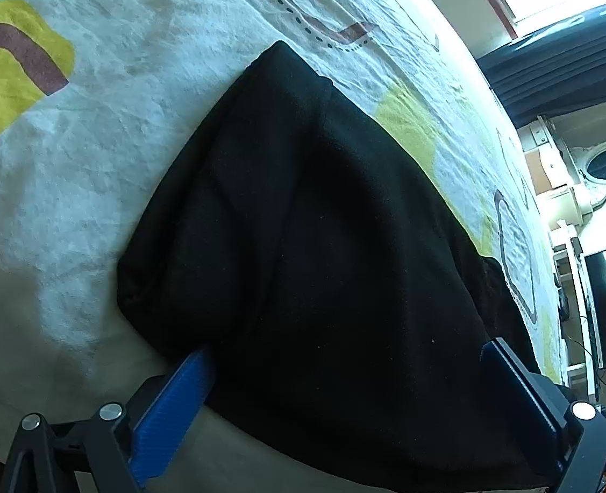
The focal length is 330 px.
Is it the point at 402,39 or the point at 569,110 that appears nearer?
the point at 402,39

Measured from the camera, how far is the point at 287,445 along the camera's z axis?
0.367 feet

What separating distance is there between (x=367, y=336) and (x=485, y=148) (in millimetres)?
637

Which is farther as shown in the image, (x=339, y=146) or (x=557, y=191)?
(x=557, y=191)

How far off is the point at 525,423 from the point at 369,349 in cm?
6.9

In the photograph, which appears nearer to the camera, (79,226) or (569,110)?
(79,226)

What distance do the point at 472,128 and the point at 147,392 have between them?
0.675 meters

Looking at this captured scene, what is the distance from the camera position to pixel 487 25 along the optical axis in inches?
82.85

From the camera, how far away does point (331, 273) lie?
130 mm

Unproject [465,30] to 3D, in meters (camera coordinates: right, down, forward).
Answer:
(1.353, -1.930, 2.224)

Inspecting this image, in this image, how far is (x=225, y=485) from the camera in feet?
0.361

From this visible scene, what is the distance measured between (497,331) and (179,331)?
1.012 feet

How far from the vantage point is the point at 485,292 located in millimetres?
274

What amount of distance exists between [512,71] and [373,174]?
309.6 centimetres

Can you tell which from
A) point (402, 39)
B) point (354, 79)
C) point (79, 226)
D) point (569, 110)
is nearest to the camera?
point (79, 226)

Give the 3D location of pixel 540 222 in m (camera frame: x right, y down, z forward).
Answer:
(0.856, -0.094, 0.989)

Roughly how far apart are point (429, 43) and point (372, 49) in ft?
1.266

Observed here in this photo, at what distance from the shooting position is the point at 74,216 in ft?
0.291

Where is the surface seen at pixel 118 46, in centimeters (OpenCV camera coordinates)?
(-8.6, -8.8, 11.3)

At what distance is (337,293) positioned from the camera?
12.8cm

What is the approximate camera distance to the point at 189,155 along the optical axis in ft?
0.391

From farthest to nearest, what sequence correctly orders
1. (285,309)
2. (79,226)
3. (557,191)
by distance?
1. (557,191)
2. (285,309)
3. (79,226)

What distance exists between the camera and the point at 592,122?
2.198 m
